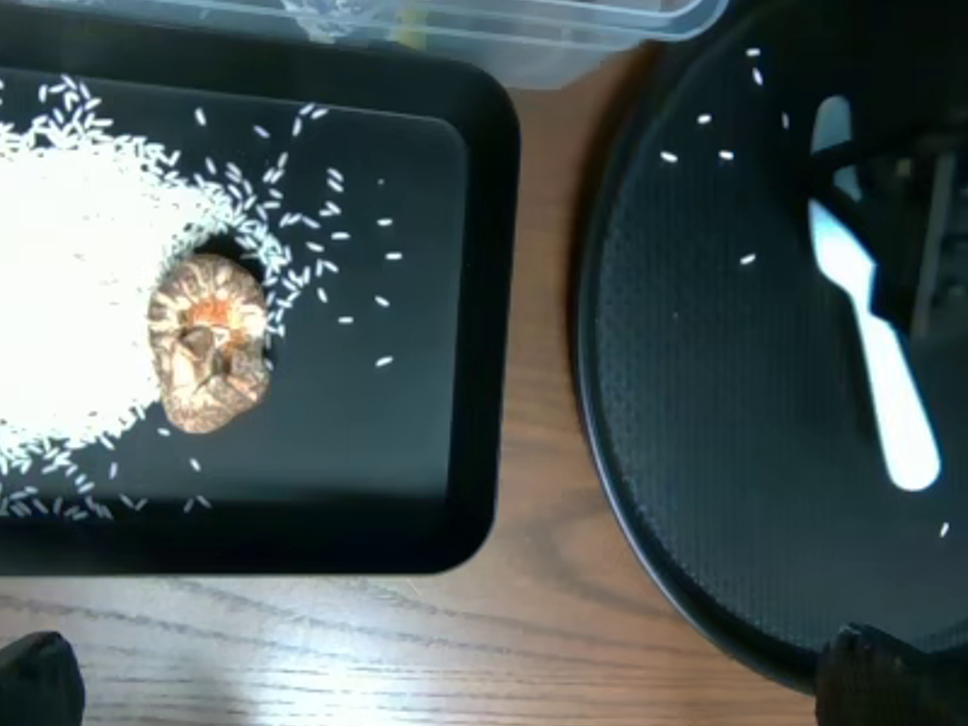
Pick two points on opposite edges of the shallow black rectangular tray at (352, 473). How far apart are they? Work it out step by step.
Real size: about 19.4 cm
Opposite edges: (94, 18), (94, 572)
Size in pixels = 572 - 18 = 554 px
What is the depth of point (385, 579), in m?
0.331
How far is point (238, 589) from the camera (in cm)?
31.8
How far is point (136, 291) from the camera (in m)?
0.296
